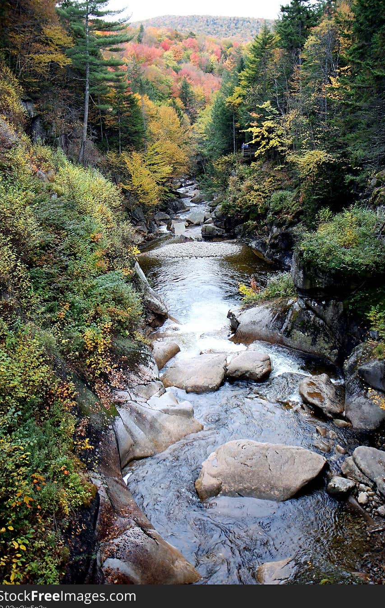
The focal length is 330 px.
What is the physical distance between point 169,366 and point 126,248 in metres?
5.79

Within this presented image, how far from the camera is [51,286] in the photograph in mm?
9362

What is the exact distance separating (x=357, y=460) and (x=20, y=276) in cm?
924

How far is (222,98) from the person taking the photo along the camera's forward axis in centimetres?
3783

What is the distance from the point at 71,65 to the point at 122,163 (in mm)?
8245

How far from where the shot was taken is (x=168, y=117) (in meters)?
42.1

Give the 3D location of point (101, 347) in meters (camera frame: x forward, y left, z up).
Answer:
(8.78, 2.42, -1.15)

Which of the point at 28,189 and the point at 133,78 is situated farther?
the point at 133,78

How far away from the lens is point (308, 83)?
23.3 m

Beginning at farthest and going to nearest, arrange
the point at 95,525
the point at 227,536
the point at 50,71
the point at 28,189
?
the point at 50,71 → the point at 28,189 → the point at 227,536 → the point at 95,525

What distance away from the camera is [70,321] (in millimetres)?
8896

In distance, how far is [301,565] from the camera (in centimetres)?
565

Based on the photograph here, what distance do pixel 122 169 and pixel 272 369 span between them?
26.4 meters

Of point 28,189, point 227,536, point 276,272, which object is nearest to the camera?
point 227,536

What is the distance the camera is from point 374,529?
6145 millimetres

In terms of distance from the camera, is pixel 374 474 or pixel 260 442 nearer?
pixel 374 474

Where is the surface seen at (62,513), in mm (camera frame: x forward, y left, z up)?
(5009, 1965, -3166)

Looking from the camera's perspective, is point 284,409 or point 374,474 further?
point 284,409

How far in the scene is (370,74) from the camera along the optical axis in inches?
500

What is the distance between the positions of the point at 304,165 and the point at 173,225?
17.4 metres

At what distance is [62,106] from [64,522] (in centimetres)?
2912

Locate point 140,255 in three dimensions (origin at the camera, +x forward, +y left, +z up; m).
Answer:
(25.58, 4.03, 3.78)

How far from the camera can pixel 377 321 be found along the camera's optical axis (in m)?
9.74
